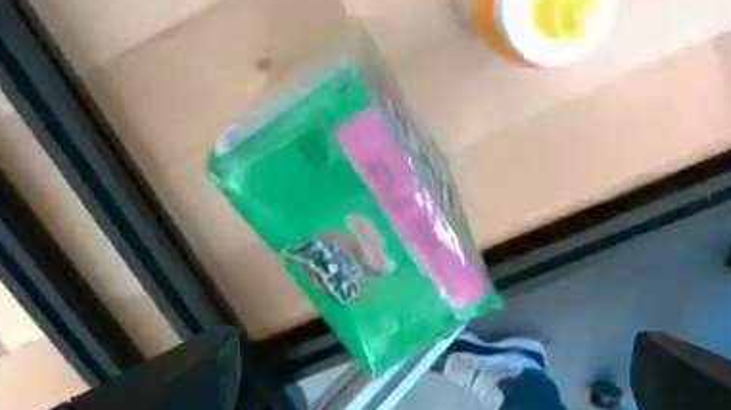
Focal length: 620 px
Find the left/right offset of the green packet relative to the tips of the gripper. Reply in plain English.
Best guess: 2.1cm to the left.

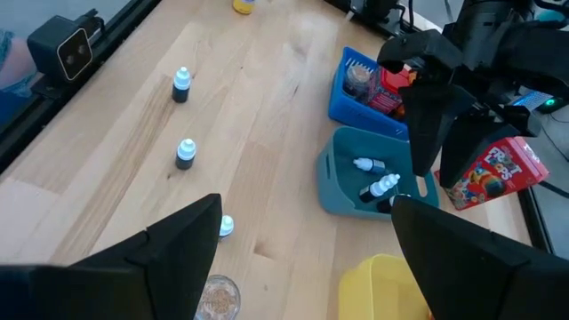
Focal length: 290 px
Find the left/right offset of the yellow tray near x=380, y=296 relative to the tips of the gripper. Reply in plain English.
Best guess: 10.3cm to the right.

